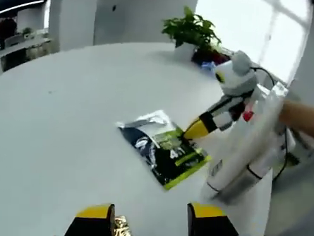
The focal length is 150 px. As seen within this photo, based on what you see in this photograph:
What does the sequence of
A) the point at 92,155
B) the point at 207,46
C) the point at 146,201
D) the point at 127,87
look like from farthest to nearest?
the point at 207,46, the point at 127,87, the point at 92,155, the point at 146,201

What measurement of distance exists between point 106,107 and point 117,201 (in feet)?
0.716

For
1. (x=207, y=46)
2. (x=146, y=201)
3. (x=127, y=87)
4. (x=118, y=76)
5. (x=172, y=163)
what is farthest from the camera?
(x=207, y=46)

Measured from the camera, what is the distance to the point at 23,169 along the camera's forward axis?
15.8 cm

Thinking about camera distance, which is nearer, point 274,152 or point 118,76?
point 274,152

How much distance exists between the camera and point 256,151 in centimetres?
13.1

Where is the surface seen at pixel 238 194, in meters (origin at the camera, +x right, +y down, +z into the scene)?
(0.120, 0.103, 0.172)

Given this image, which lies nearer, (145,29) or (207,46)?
(207,46)

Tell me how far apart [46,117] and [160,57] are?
74.1 cm

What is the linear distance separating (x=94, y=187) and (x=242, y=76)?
299mm

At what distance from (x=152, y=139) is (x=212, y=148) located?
127 millimetres

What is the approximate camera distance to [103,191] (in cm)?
17.5

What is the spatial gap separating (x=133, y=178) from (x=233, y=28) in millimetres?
2360

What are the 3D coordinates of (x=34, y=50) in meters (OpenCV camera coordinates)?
(-2.629, -1.681, 2.251)

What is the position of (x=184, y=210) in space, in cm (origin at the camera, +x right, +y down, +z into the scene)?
(4.0, 12.6, 17.5)

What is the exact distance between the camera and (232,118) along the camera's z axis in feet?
0.816

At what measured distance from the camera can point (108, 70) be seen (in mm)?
528

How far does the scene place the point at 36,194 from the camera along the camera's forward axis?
13.7 cm

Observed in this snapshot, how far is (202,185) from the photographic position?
215mm

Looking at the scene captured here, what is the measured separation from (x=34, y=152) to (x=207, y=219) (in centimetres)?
26.8

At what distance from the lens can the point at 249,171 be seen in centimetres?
15.2

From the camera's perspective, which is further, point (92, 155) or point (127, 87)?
point (127, 87)

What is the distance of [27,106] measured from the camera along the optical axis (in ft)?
0.921
